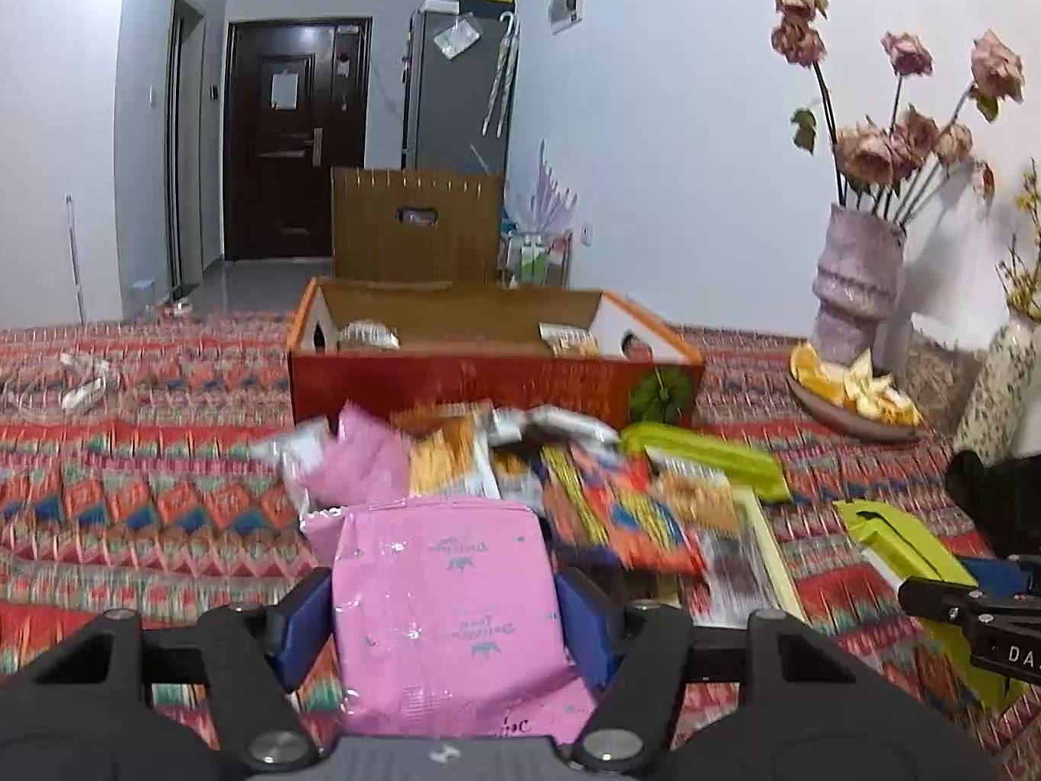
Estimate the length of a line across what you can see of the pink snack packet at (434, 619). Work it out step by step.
Actual span ≈ 5.1 cm
Opposite edges: (335, 623), (560, 616)
Span in the image = √((560 − 335)² + (623 − 616)²) = 225 px
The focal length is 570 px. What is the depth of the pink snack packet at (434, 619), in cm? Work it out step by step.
Distance from the camera = focal length × actual span ÷ span in the image = 570 × 5.1 ÷ 225 = 12.9 cm
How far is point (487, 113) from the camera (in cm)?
272.0
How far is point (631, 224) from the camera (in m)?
1.597
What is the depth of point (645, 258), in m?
1.538
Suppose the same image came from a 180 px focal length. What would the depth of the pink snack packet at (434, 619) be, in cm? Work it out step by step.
Distance from the camera = focal length × actual span ÷ span in the image = 180 × 5.1 ÷ 225 = 4.1 cm
